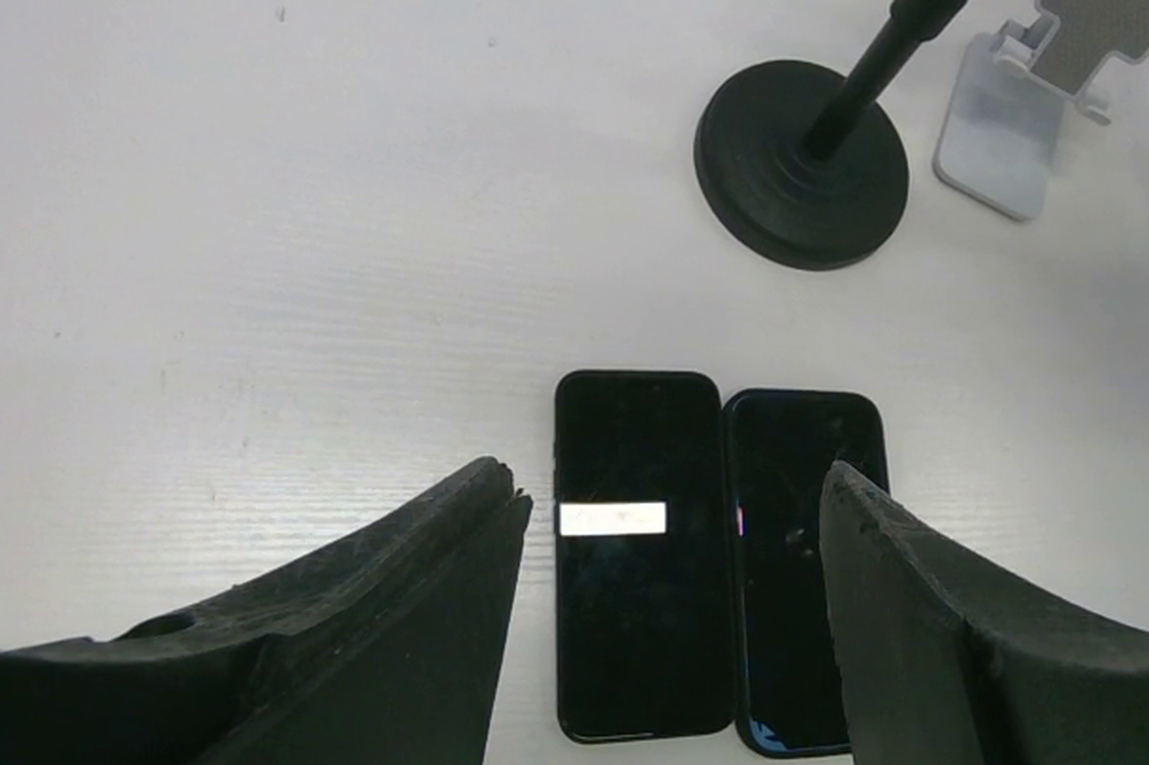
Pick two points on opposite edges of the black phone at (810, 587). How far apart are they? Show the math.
Physical size ≈ 15.0 cm
Endpoints: (803, 392), (817, 754)
Apparent size = √((817 - 803)² + (754 - 392)²) = 362 px
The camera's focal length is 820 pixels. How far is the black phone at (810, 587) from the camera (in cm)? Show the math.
Distance = focal length · physical size / apparent size = 820 · 15.0 / 362 = 34.0 cm
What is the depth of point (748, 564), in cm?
33.9
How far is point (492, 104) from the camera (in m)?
0.38
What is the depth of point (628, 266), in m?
0.37
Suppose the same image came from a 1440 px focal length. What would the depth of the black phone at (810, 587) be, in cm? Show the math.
Distance = focal length · physical size / apparent size = 1440 · 15.0 / 362 = 59.7 cm
